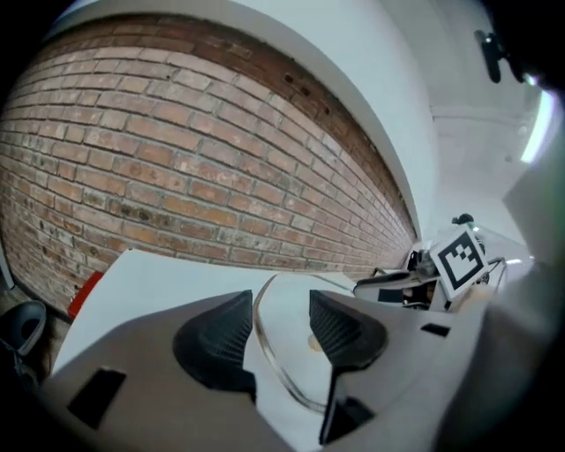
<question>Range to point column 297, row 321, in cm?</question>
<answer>The camera is 24.5 cm from point column 297, row 321.</answer>
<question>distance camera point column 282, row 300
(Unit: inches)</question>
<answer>11.6 in or so.</answer>
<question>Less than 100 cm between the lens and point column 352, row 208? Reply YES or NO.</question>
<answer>YES</answer>
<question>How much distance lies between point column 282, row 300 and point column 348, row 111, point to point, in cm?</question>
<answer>I'd say 78.7 cm.</answer>
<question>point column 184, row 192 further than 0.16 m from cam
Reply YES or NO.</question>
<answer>YES</answer>
